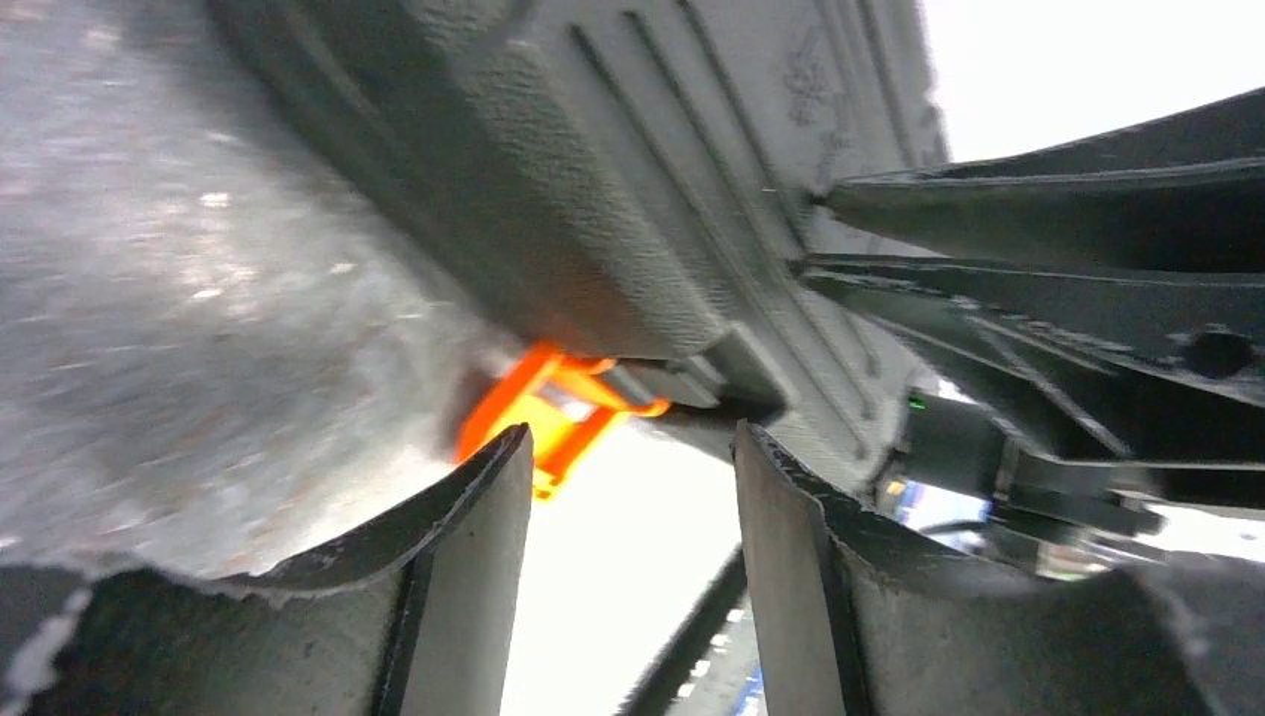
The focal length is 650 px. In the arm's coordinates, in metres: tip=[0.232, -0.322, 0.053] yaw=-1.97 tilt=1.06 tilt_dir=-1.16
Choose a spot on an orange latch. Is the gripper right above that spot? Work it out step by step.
Orange latch: at (512, 406)
Where the gripper would land: (529, 413)
Gap right in the picture ≈ -0.008 m
Gap up in the picture ≈ 0.004 m
Picture right, in the arm's axes = (cos(yaw), sin(yaw)) = (cos(-1.97), sin(-1.97)) = (-0.389, -0.921)
Picture up, in the arm's axes = (-sin(yaw), cos(yaw)) = (0.921, -0.389)
Move = gap right * picture right + gap up * picture up = -0.008 * (-0.389, -0.921) + 0.004 * (0.921, -0.389) = (0.007, 0.006) m
New position = tip + move = (0.232, -0.322) + (0.007, 0.006) = (0.239, -0.316) m
Distance to move = sqrt(0.007^2 + 0.006^2) = 0.009 m
Lined up (within 0.02 m)? 0.009 < 0.02, so yes
